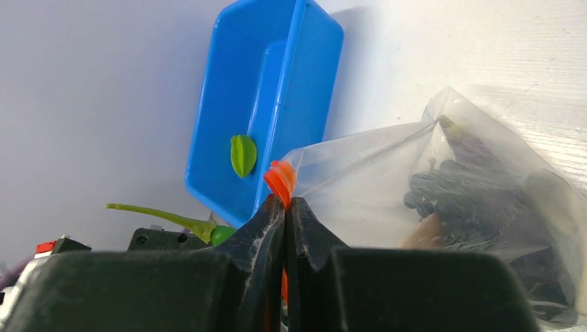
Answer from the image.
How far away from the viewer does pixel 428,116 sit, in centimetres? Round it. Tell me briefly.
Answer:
37 centimetres from the camera.
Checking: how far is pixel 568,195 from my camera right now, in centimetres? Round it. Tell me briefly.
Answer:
The camera is 26 centimetres from pixel 568,195.
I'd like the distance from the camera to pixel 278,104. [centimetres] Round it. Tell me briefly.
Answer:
That's 41 centimetres.
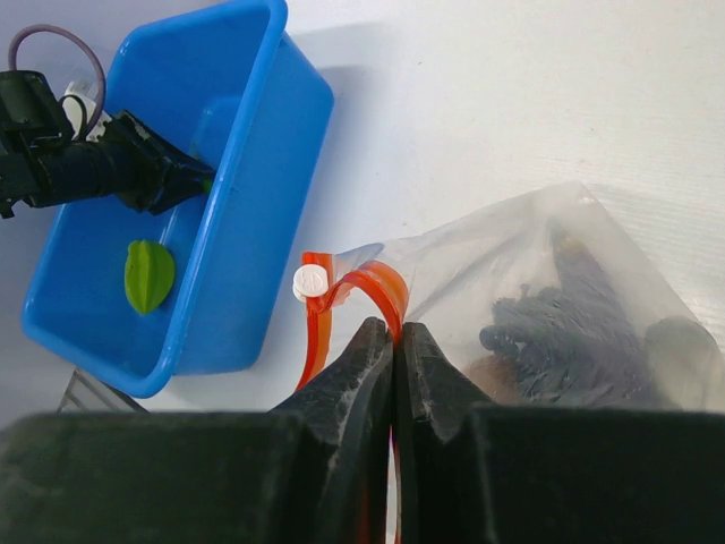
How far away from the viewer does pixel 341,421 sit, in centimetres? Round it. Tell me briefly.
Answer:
8 centimetres from the camera.
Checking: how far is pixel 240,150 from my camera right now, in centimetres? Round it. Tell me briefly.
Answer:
The camera is 44 centimetres from pixel 240,150.
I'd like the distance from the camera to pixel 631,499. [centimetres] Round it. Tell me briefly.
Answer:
That's 3 centimetres.
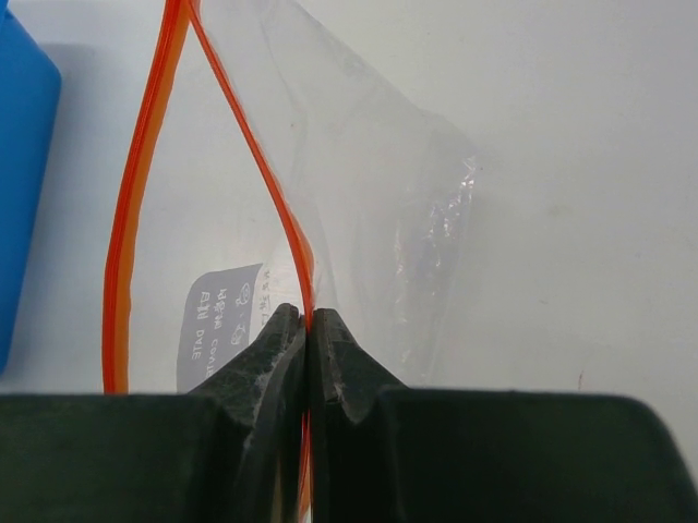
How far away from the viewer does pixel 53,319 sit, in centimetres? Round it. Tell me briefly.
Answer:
43 centimetres from the camera.
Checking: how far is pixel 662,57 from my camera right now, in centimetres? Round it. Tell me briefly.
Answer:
The camera is 44 centimetres from pixel 662,57.
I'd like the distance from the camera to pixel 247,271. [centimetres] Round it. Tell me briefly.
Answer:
That's 43 centimetres.
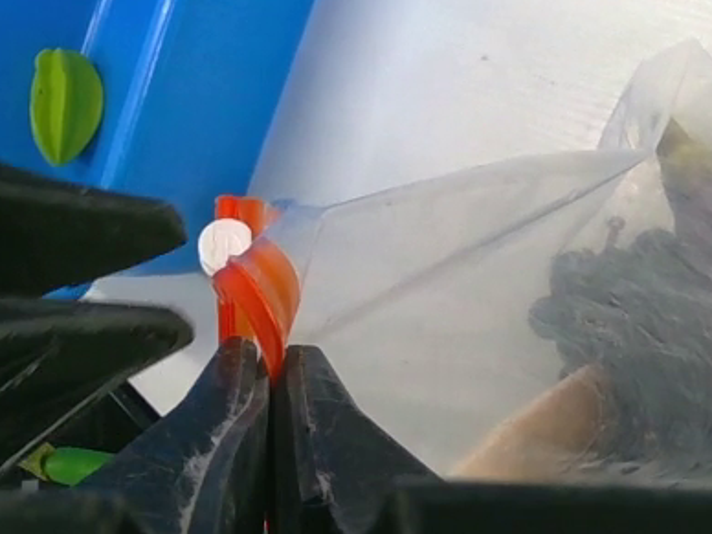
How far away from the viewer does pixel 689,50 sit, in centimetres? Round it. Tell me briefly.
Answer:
37 centimetres from the camera.
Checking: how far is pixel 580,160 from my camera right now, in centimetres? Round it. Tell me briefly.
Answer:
The camera is 39 centimetres from pixel 580,160.
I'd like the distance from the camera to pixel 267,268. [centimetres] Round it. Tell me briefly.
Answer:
That's 14 centimetres.
